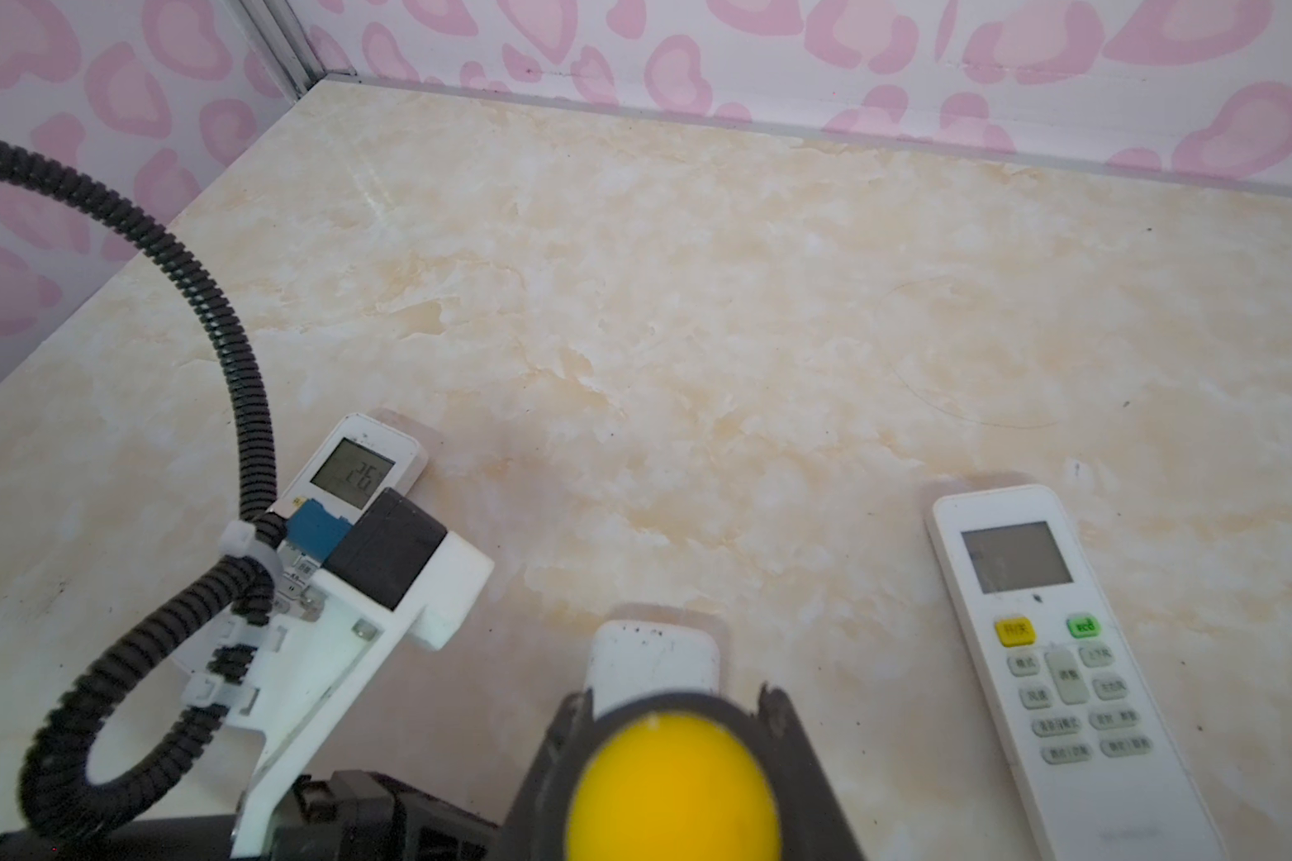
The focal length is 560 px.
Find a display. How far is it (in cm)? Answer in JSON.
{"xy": [1017, 558], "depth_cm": 23.3}
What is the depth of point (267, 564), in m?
0.162
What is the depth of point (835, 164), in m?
0.394
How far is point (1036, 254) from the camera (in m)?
0.334
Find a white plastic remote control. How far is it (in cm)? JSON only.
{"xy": [1122, 824], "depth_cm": 18.7}
